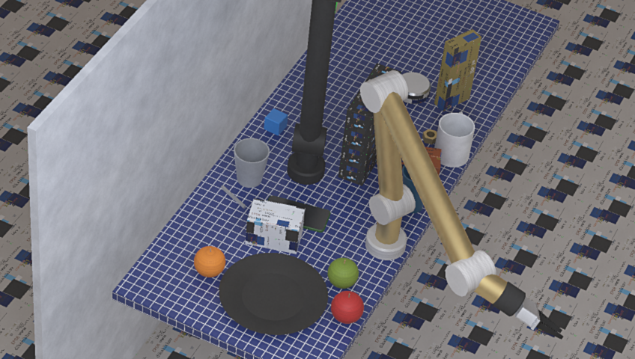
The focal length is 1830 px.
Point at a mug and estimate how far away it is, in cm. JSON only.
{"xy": [454, 138], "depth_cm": 423.5}
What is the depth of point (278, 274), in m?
4.006
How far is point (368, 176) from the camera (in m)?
4.250
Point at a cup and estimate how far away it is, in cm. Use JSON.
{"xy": [250, 161], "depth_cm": 421.4}
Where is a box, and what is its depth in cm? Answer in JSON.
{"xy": [457, 69], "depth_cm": 435.8}
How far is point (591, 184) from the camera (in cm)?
540.4
